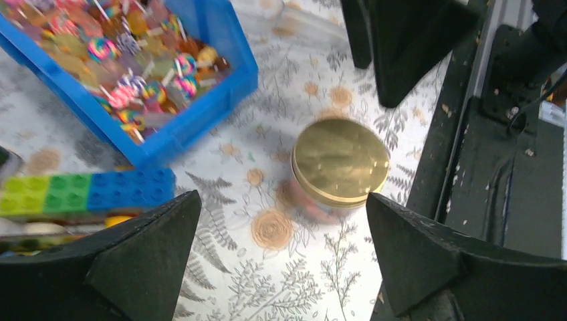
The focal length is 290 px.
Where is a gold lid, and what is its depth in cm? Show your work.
Location: (339, 157)
Opposite edges: (292, 162), (388, 162)
Size in the image = 388 - 292 = 96 px
Physical size ≈ 8.2 cm
Distance from the camera = focal length · physical size / size in the image = 290 · 8.2 / 96 = 24.8 cm
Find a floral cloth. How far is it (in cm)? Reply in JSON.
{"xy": [278, 267], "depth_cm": 26.2}
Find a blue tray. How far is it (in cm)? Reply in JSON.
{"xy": [207, 17], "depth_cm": 27.5}
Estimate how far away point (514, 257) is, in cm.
6.9
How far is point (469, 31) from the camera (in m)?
0.164
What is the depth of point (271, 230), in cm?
27.8
